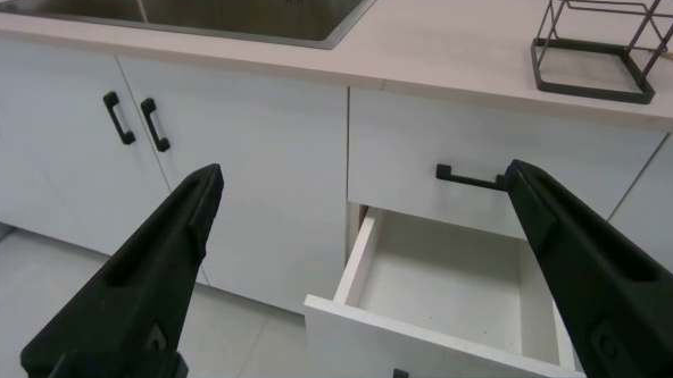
Query: From the camera, how far is the open drawer near (443, 318)? [centimeters]
Result: 65.3
Query: From the camera, how far is the spot at pixel (193, 252)? [centimeters]
Result: 10.6
Query: From the camera, how far is the spot at pixel (68, 193)? [centimeters]
Result: 88.8
